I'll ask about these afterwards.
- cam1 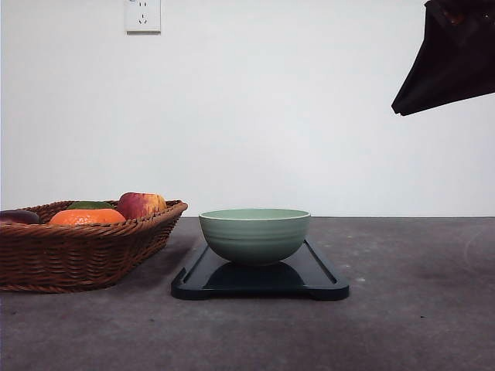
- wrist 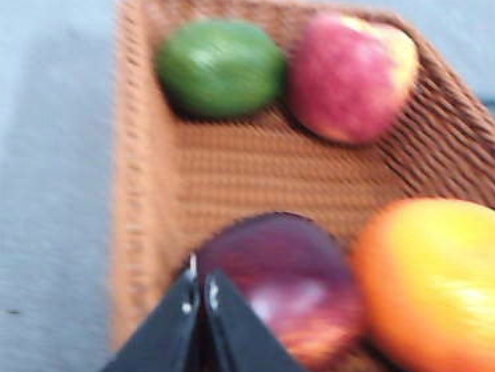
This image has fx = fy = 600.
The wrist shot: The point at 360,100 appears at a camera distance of 33.7 cm.
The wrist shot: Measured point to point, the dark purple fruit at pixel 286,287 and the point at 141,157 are 8.2 cm apart.
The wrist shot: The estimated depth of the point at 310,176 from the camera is 34.7 cm.
